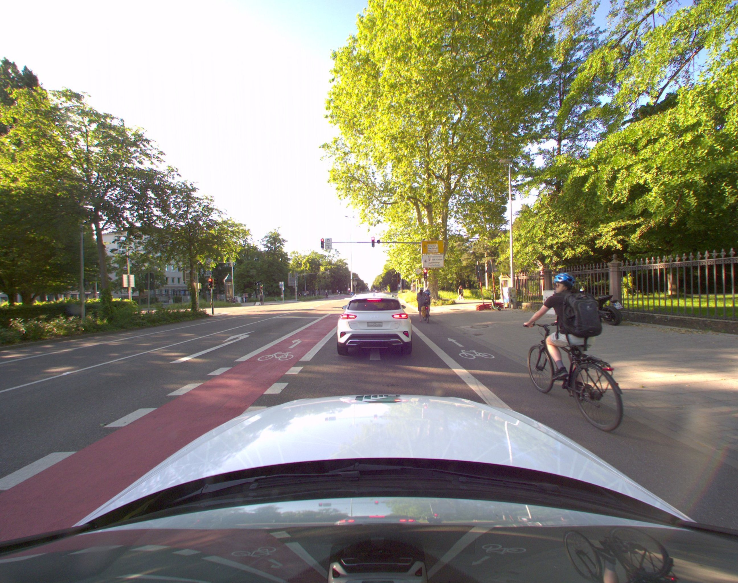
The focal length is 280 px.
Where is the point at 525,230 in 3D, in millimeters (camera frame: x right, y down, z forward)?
(9152, -3531, 16669)

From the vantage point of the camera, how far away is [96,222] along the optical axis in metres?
13.9

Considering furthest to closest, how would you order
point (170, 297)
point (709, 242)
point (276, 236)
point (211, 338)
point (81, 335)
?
point (170, 297), point (276, 236), point (709, 242), point (81, 335), point (211, 338)

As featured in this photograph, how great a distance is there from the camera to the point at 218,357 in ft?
21.8

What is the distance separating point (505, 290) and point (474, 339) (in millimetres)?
9075

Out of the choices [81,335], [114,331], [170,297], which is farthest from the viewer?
[170,297]

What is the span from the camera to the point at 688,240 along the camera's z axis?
2139 centimetres

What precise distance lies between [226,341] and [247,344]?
2.96 ft

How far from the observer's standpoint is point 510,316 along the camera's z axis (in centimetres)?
1265

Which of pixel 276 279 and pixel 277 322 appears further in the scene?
pixel 276 279

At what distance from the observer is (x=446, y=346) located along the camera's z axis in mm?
7656

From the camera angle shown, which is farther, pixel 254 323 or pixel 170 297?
pixel 170 297

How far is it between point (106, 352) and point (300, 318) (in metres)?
9.08

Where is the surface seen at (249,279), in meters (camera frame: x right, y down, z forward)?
(-26.69, -2.09, 59.32)

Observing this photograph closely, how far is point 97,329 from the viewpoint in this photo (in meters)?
13.1

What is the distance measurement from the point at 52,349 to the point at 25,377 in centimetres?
520

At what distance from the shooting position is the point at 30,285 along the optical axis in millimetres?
17171

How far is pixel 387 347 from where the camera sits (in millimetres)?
6967

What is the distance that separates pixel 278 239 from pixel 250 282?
1145cm

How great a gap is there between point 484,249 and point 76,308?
73992 millimetres

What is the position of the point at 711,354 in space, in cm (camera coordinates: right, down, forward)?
(629, 119, 515)

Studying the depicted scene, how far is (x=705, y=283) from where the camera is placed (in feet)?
23.0

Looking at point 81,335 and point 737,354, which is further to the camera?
point 81,335
